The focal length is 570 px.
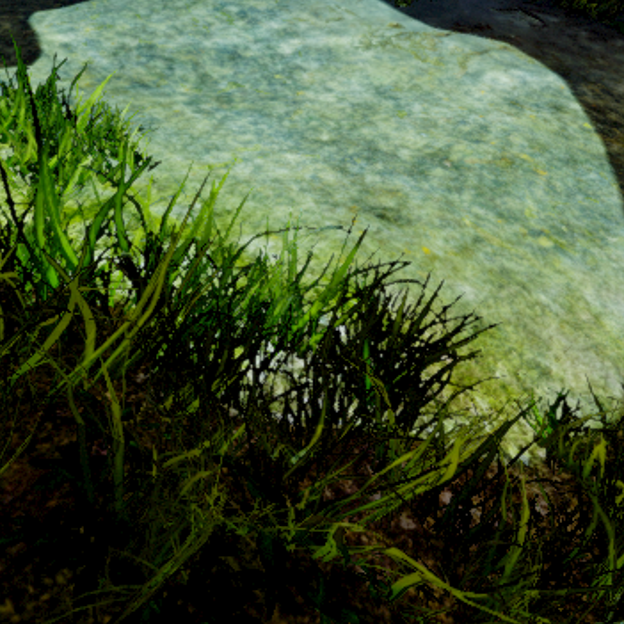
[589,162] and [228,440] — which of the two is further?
[589,162]

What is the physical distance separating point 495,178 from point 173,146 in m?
1.76

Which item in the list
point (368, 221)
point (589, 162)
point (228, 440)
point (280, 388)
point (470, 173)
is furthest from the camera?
point (589, 162)

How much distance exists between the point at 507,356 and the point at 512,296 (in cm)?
36

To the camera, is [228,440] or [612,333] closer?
[228,440]

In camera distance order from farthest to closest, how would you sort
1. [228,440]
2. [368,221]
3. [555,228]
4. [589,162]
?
1. [589,162]
2. [555,228]
3. [368,221]
4. [228,440]

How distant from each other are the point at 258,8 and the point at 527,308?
371cm

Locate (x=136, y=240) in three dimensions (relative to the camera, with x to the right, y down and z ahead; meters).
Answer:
(-0.54, -0.22, 1.65)

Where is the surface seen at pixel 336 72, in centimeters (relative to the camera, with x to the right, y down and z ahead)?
(17, -182, 420)

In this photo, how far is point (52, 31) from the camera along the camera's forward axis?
12.8ft

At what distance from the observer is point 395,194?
291 centimetres

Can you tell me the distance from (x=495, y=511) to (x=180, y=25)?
171 inches

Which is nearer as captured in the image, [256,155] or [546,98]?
[256,155]

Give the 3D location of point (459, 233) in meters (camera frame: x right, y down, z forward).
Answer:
(0.65, -0.38, 2.74)

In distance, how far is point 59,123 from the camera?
2.38m

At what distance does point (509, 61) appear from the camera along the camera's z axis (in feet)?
14.9

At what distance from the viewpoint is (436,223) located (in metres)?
2.77

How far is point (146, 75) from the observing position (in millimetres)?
3838

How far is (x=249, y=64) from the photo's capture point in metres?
4.15

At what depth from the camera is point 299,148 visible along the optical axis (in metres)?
3.27

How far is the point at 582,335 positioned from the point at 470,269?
465 millimetres

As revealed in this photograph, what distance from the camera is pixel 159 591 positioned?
0.94 meters

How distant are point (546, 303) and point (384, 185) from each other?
0.95m
